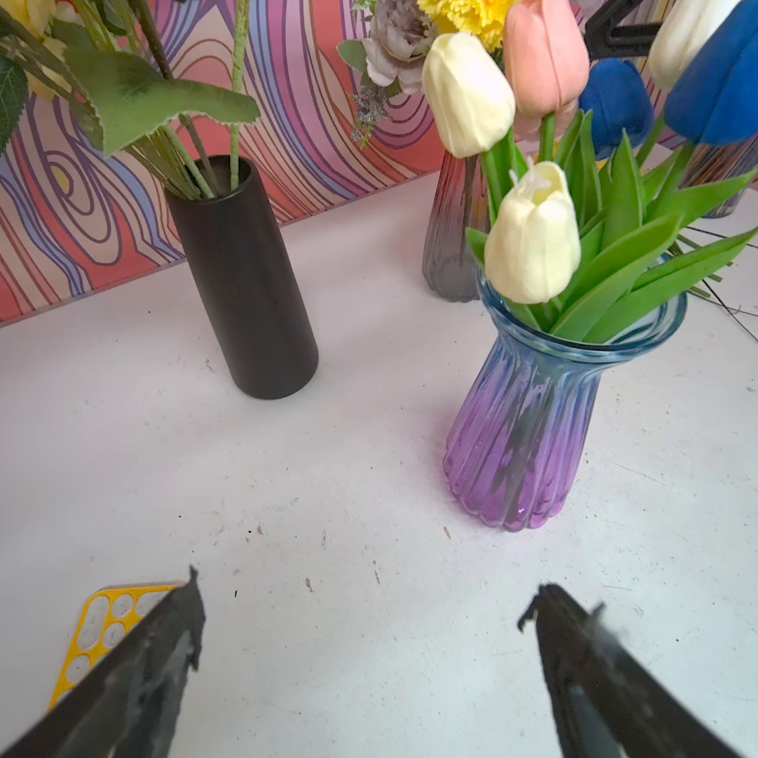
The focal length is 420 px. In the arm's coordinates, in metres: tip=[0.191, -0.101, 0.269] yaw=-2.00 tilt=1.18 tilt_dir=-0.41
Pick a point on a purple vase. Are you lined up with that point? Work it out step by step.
Purple vase: at (518, 433)
Going straight down, the gripper lands at: (380, 713)
Offset right in the picture ≈ 0.095 m
Offset up in the picture ≈ 0.127 m
Picture right, in the arm's axes = (cos(yaw), sin(yaw)) = (cos(-2.00), sin(-2.00)) = (-0.416, -0.909)
Picture up, in the arm's axes = (-sin(yaw), cos(yaw)) = (0.909, -0.416)
Move = offset right × picture right + offset up × picture up = 0.095 × (-0.416, -0.909) + 0.127 × (0.909, -0.416) = (0.076, -0.139) m
New position = tip + move = (0.191, -0.101) + (0.076, -0.139) = (0.267, -0.240) m
Length of the move = √(0.076² + (-0.139)²) = 0.158 m
Lined up (within 0.02 m)? 0.158 ≥ 0.02, so no
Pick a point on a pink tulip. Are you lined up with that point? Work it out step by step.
Pink tulip: at (543, 40)
Going straight down, the gripper lands at: (380, 713)
Offset right in the picture ≈ 0.078 m
Offset up in the picture ≈ 0.187 m
Picture right, in the arm's axes = (cos(yaw), sin(yaw)) = (cos(-2.00), sin(-2.00)) = (-0.416, -0.909)
Picture up, in the arm's axes = (-sin(yaw), cos(yaw)) = (0.909, -0.416)
Move = offset right × picture right + offset up × picture up = 0.078 × (-0.416, -0.909) + 0.187 × (0.909, -0.416) = (0.138, -0.149) m
New position = tip + move = (0.191, -0.101) + (0.138, -0.149) = (0.329, -0.250) m
Length of the move = √(0.138² + (-0.149)²) = 0.203 m
Lined up (within 0.02 m)? 0.203 ≥ 0.02, so no
